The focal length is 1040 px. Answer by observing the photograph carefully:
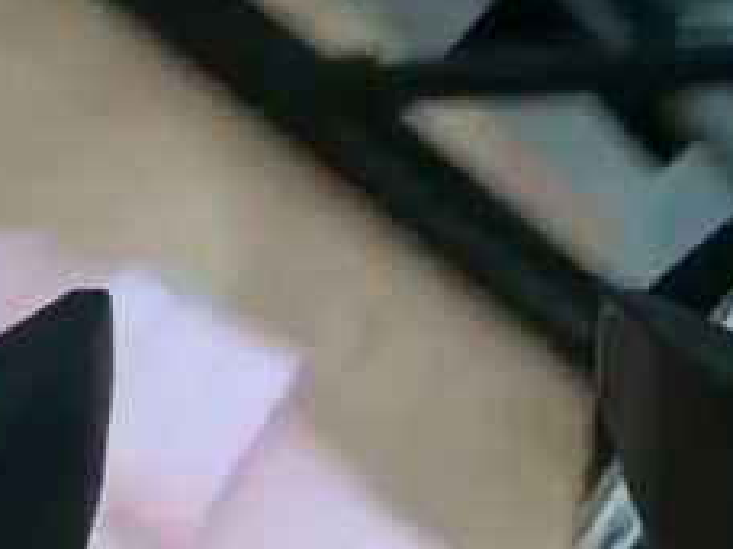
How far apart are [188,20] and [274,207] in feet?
0.358

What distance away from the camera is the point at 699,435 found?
0.091 metres

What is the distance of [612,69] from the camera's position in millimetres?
478

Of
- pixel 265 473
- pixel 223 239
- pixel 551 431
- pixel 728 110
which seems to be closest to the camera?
pixel 265 473

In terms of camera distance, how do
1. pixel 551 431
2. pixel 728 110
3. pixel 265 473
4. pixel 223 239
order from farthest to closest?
1. pixel 728 110
2. pixel 551 431
3. pixel 223 239
4. pixel 265 473

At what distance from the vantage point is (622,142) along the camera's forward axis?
800 mm

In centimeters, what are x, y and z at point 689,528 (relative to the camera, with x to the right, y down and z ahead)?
(2.7, 2.1, 9.4)

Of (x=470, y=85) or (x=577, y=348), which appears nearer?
(x=470, y=85)

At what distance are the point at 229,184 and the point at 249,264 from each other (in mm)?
48

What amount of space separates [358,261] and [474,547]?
146 mm

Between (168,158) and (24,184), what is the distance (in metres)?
0.082

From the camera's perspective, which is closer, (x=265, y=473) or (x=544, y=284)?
(x=265, y=473)

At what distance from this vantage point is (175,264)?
1.406 ft

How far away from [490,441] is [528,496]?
0.092 feet

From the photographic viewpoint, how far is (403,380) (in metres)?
0.474

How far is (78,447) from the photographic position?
0.092 meters

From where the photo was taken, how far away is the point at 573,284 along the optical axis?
0.595 meters

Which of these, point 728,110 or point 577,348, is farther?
point 728,110

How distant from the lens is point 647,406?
0.328 feet

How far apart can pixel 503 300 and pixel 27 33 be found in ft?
0.909

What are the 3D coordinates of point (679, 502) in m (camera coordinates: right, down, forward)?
(0.027, 0.020, 0.096)

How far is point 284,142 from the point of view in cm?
53.6

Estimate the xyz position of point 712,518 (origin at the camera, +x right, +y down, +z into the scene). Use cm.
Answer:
(2.8, 2.0, 9.0)
